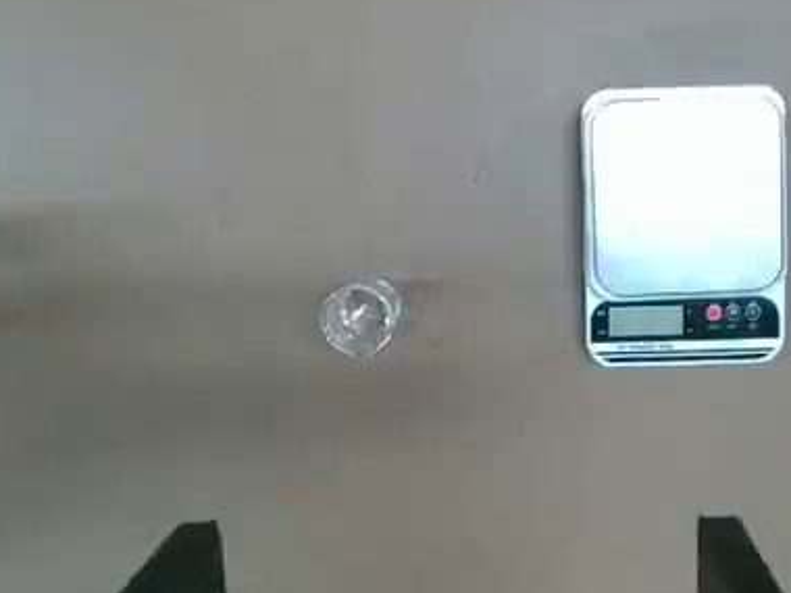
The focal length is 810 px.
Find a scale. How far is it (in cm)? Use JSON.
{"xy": [681, 227], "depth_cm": 57.4}
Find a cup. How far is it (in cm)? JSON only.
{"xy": [359, 319], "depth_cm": 61.7}
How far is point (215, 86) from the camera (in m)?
0.602
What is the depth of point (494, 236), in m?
0.610
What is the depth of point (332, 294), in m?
0.615
